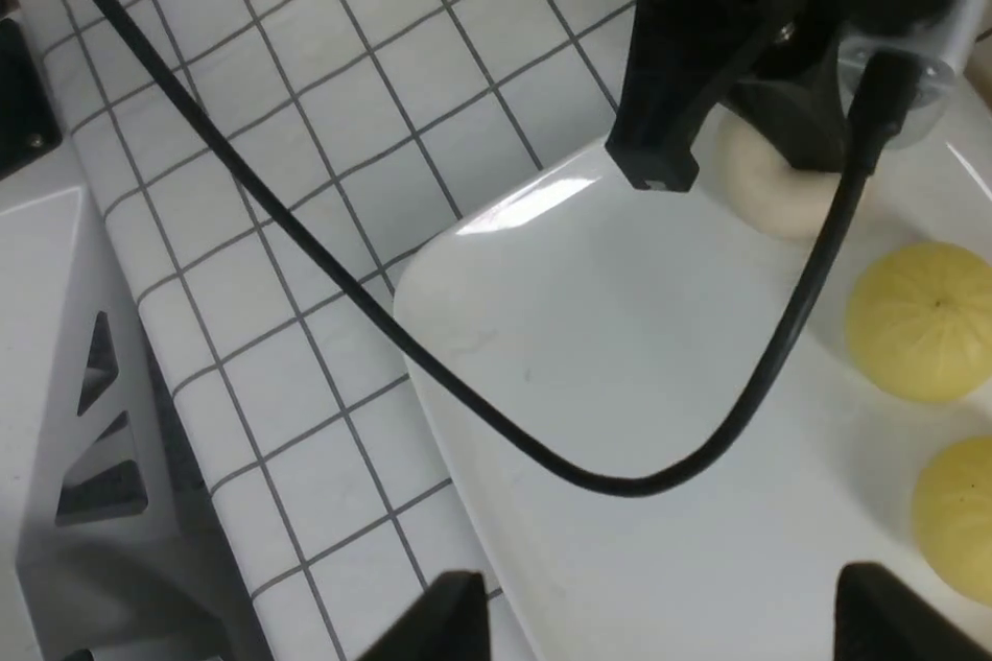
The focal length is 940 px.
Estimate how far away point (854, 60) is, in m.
0.236
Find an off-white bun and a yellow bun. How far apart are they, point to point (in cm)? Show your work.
Off-white bun: pixel (778, 196), depth ≈ 33.4 cm
Yellow bun: pixel (930, 309), depth ≈ 31.8 cm
Offset across the image ≈ 6.4 cm
Depth offset = 33.4 - 31.8 = 1.6 cm
Distance = √(offset across the image² + depth offset²) = √(6.4² + 1.6²) = 6.6 cm
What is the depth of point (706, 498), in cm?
35.9
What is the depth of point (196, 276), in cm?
43.6
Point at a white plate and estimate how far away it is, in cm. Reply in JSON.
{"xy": [592, 299], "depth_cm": 38.7}
